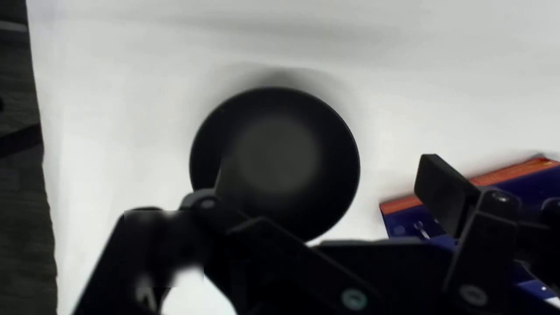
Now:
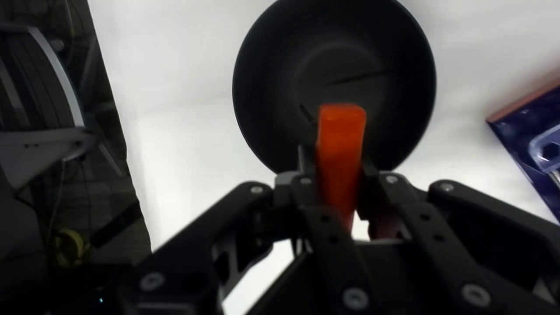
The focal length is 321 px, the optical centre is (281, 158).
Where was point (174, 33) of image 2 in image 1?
[135, 37]
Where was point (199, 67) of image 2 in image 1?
[156, 83]
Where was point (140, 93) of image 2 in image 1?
[76, 83]
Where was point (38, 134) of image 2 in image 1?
out of view
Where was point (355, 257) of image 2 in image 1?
on the gripper
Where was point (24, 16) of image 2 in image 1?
out of view
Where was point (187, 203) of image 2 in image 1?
[110, 210]
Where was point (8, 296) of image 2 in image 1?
out of view
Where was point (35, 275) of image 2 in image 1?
out of view
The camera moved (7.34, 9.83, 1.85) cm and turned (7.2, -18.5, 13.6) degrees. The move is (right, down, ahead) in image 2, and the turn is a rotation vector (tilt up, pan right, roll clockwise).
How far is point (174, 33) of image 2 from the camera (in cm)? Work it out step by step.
Same point in image 1: (135, 37)
Lens distortion: small
Corrected for the turn = (135, 37) rotated by (-7.2, 18.5, -13.6) degrees = (233, 111)
Parallax in y = 111 - 33 = 78 px
Pixels from centre = 111 - 158 = -47 px
Depth = (focal length * move down - pixels from centre * move ahead) / parallax = (321 * 9.83 - (-47) * 1.85) / 78 = (3155.43 - (-86.95)) / 78 = 3242.38 / 78 = 41.6 cm
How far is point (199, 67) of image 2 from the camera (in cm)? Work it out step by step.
Same point in image 1: (156, 83)
Lens distortion: small
Corrected for the turn = (156, 83) rotated by (-7.2, 18.5, -13.6) degrees = (258, 145)
Parallax in y = 145 - 67 = 78 px
Pixels from centre = 145 - 158 = -13 px
Depth = (focal length * move down - pixels from centre * move ahead) / parallax = (321 * 9.83 - (-13) * 1.85) / 78 = (3155.43 - (-24.05)) / 78 = 3179.48 / 78 = 40.8 cm
